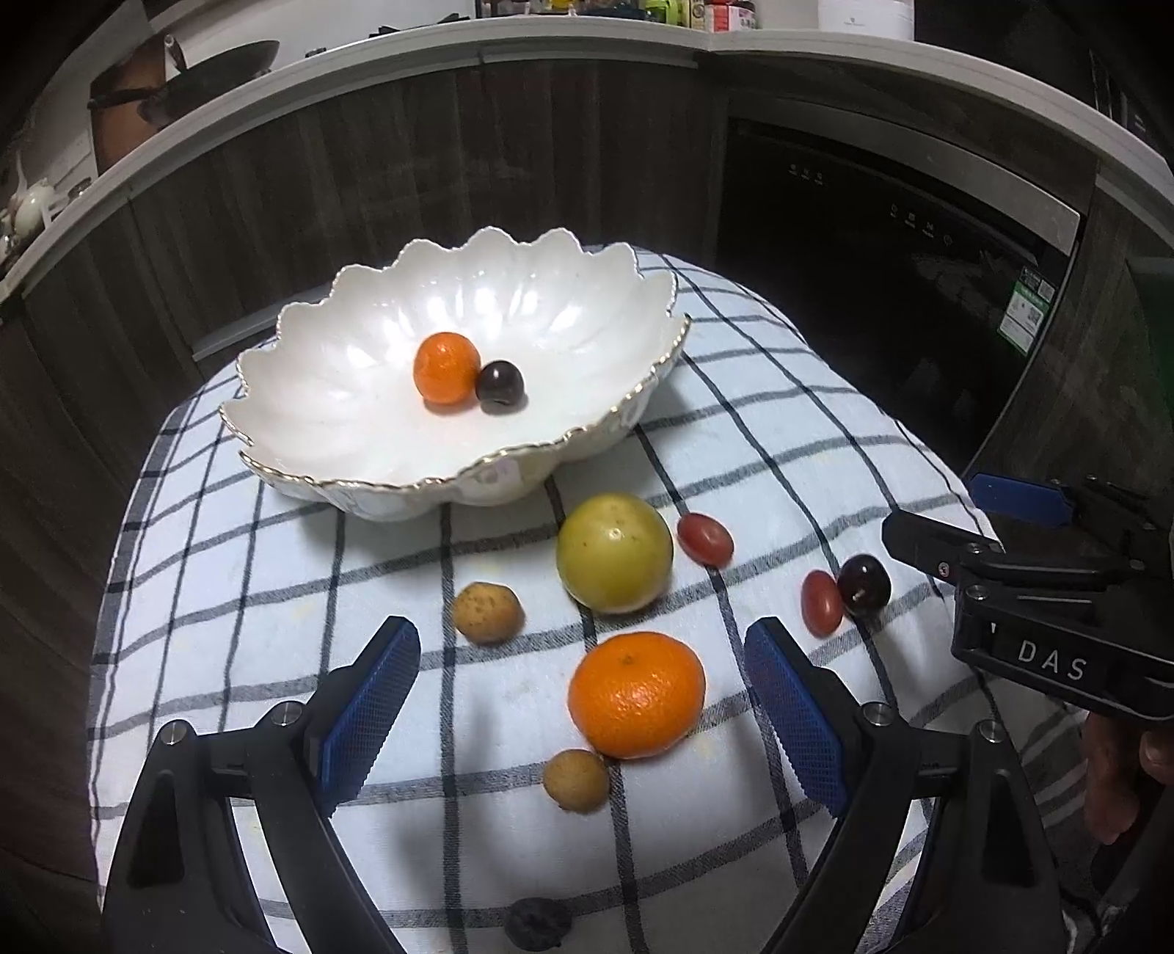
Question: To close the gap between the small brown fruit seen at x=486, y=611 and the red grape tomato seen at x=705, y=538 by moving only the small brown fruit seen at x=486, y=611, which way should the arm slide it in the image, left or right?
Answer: Right.

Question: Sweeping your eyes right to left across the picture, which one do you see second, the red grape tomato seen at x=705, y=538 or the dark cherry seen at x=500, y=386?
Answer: The dark cherry.

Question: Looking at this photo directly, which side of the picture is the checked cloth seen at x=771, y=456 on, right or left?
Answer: Right.

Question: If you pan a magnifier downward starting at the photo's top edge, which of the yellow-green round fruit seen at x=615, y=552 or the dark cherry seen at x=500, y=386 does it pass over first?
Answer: The dark cherry.

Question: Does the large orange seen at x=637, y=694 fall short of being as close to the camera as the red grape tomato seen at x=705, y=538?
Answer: No.

